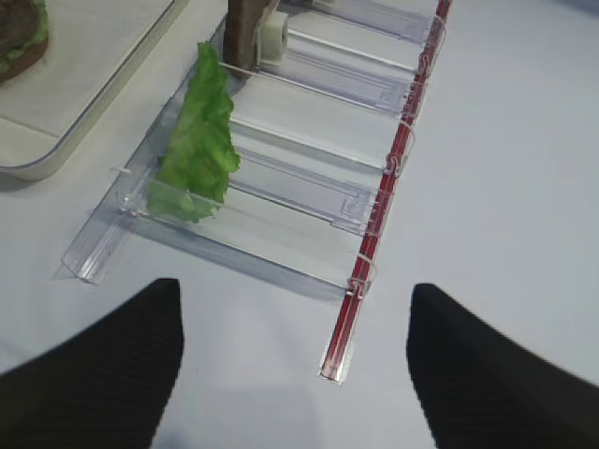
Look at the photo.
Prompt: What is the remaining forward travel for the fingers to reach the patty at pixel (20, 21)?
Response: About 27.5cm

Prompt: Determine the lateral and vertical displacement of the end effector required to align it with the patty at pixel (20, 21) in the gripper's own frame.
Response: 21.2cm left and 7.3cm up

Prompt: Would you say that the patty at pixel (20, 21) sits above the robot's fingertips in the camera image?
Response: Yes

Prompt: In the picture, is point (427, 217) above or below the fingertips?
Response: Above

